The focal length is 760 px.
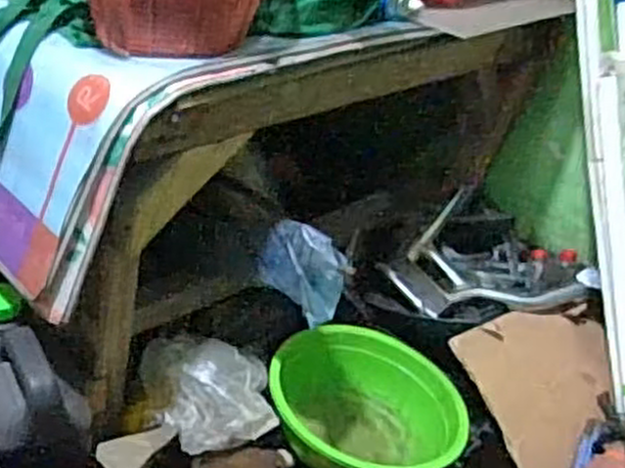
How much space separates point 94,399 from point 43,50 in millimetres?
383

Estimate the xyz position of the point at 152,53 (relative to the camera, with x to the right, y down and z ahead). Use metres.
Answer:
(-0.148, -0.165, 0.672)

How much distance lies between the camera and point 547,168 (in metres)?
1.219

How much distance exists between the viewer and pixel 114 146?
625 mm

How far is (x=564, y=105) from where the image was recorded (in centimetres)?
114.8

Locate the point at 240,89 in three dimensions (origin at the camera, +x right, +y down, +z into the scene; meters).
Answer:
(-0.070, -0.132, 0.693)

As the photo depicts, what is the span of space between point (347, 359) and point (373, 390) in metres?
0.048

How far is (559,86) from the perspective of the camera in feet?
3.766

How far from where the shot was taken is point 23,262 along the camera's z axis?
2.264 ft

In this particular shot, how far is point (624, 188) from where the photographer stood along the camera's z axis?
1.005 metres

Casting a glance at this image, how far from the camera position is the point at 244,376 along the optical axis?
2.764 ft

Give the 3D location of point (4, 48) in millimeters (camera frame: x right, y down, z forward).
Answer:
(-303, -185, 696)

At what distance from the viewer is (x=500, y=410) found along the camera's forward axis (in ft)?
3.094

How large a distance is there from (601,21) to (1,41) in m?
0.695

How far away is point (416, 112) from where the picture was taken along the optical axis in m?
1.080

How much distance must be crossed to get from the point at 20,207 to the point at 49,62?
143 millimetres
